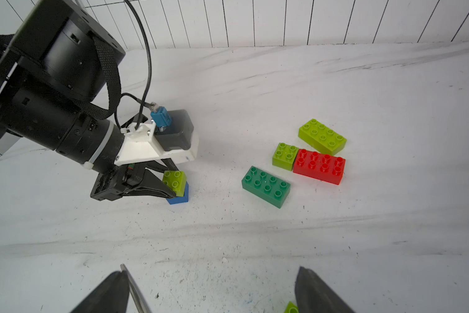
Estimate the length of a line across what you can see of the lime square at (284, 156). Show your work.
Physical size ≈ 3.7 cm
Edge pixels: (281, 167), (288, 144)
Apparent size = sqrt((288 - 281)^2 + (167 - 144)^2) = 24 px
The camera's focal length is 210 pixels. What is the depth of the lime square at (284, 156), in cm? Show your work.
Distance = focal length * physical size / apparent size = 210 * 3.7 / 24 = 32.4 cm
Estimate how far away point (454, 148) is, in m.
0.295
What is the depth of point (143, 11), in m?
0.630
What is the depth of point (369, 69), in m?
0.423
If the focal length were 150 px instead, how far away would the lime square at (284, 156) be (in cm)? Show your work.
Distance = focal length * physical size / apparent size = 150 * 3.7 / 24 = 23.1 cm
